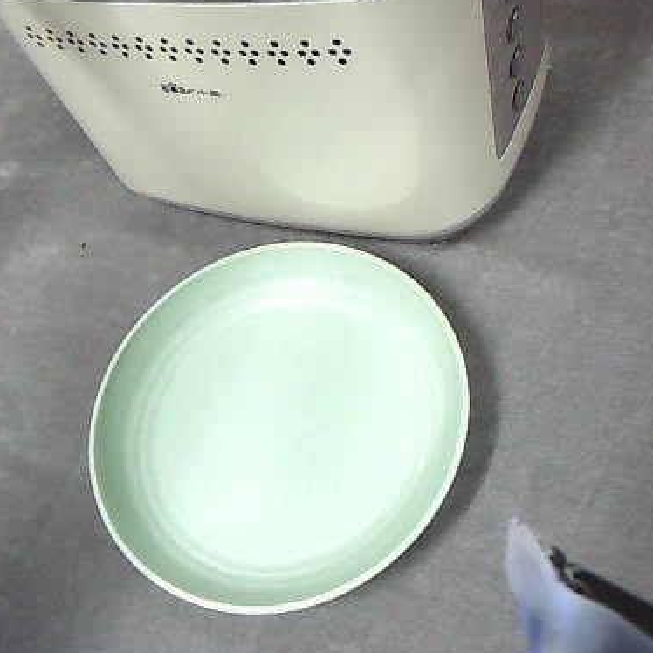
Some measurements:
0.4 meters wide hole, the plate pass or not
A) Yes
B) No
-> A
